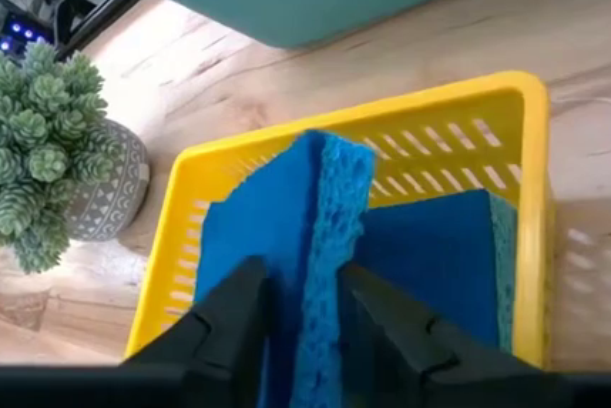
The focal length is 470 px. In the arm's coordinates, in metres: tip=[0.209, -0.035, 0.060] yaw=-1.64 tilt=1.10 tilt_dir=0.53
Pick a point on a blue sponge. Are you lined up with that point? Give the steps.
Blue sponge: pixel (285, 220)
Spot straight below the gripper: (461, 321)
Gap right in the picture ≈ 0.006 m, after correcting for the viewing angle (in raw pixels, the point is left of the landing spot)
Gap up in the picture ≈ 0.008 m
Picture right, in the arm's axes = (cos(yaw), sin(yaw)) = (cos(-1.64), sin(-1.64)) = (-0.069, -0.998)
Picture up, in the arm's axes = (-sin(yaw), cos(yaw)) = (0.998, -0.069)
Move = gap right · picture right + gap up · picture up = 0.006 · (-0.069, -0.998) + 0.008 · (0.998, -0.069) = (0.008, -0.007) m
Target = tip + move = (0.209, -0.035) + (0.008, -0.007) = (0.217, -0.042) m
Distance to move = √(0.008² + (-0.007)²) = 0.011 m
Lined up (within 0.02 m)? 0.011 < 0.02, so yes
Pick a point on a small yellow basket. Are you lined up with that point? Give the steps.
Small yellow basket: pixel (456, 136)
Spot straight below the gripper: (461, 321)
Gap right in the picture ≈ 0.028 m
Gap up in the picture ≈ 0.042 m
Picture right, in the arm's axes = (cos(yaw), sin(yaw)) = (cos(-1.64), sin(-1.64)) = (-0.069, -0.998)
Picture up, in the arm's axes = (-sin(yaw), cos(yaw)) = (0.998, -0.069)
Move = gap right · picture right + gap up · picture up = 0.028 · (-0.069, -0.998) + 0.042 · (0.998, -0.069) = (0.040, -0.031) m
Target = tip + move = (0.209, -0.035) + (0.040, -0.031) = (0.249, -0.066) m
Distance to move = √(0.040² + (-0.031)²) = 0.051 m
Lined up (within 0.02 m)? 0.051 ≥ 0.02, so no
